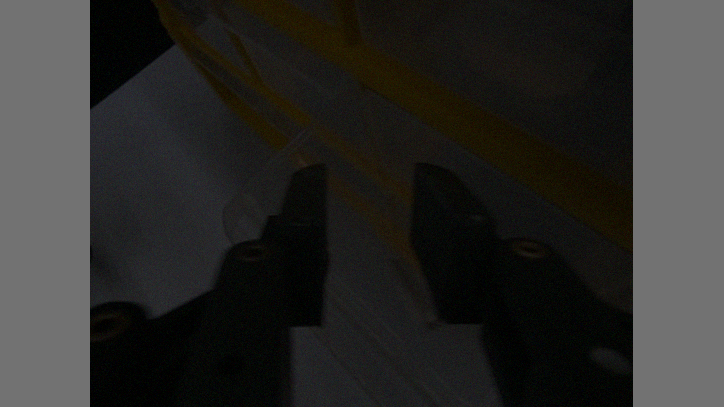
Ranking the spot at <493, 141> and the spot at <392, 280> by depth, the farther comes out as the spot at <392, 280>.
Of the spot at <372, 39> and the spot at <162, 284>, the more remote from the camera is the spot at <162, 284>.
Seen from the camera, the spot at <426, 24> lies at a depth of 11.1 cm.
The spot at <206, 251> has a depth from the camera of 35.8 cm.
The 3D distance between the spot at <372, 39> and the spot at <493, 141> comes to 5.5 cm.
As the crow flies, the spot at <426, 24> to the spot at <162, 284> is 34.8 cm.
